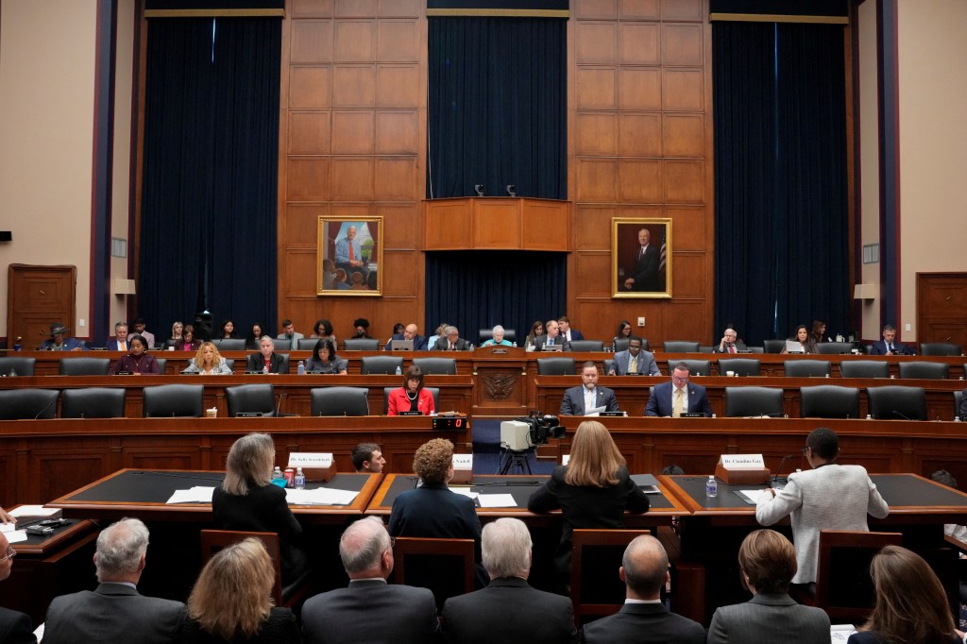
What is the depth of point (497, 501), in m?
4.22
